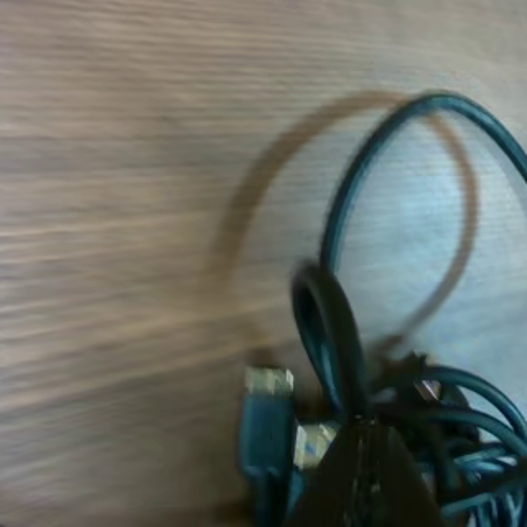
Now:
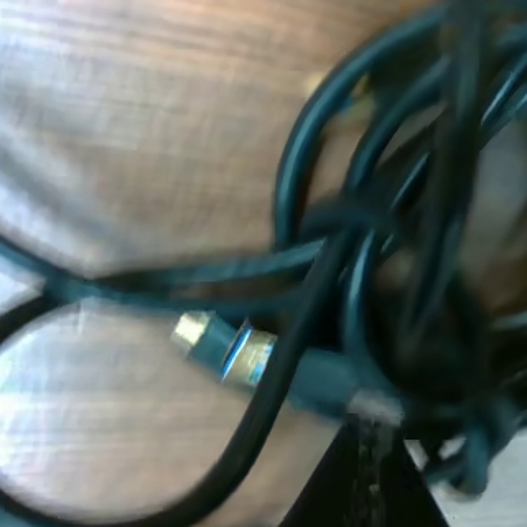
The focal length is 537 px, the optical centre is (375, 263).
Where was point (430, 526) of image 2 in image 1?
on the gripper
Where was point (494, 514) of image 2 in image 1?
out of view
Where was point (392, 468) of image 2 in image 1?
on the gripper
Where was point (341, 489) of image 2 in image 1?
on the gripper
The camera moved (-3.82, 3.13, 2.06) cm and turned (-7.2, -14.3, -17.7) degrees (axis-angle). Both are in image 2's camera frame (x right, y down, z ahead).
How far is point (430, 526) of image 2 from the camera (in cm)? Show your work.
Same point in image 1: it moves with the camera, so can't triangulate
Depth by eye ≈ 6.0 cm
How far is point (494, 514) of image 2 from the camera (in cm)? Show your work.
Same point in image 1: out of view, so can't triangulate
Depth by eye ≈ 19.0 cm
